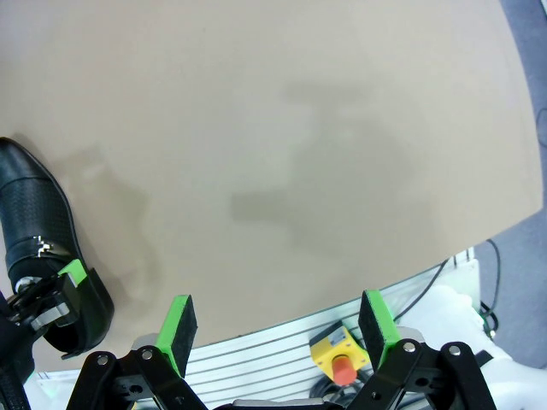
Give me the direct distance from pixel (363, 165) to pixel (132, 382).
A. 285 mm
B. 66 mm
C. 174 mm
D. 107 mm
A.
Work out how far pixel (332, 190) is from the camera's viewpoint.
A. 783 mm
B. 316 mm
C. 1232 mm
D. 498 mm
B.
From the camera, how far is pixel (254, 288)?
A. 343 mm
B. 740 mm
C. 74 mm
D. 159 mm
A.
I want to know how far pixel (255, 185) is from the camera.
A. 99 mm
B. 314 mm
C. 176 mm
B.
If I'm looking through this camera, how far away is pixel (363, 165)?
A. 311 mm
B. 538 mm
A.
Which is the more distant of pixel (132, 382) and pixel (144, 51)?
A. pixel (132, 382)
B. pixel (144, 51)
B.
